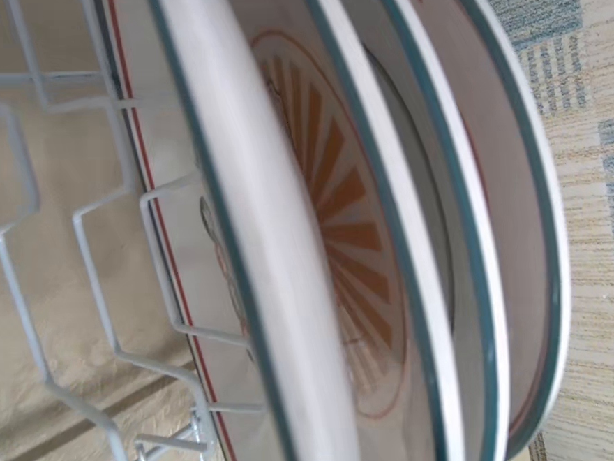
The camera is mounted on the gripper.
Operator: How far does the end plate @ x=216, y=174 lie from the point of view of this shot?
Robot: About 57 millimetres.
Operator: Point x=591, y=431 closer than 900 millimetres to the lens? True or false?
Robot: True
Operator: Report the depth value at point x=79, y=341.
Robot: 210 millimetres or so.
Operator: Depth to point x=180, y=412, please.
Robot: 236 millimetres from the camera.
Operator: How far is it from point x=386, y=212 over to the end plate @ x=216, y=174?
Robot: I'd say 27 millimetres.
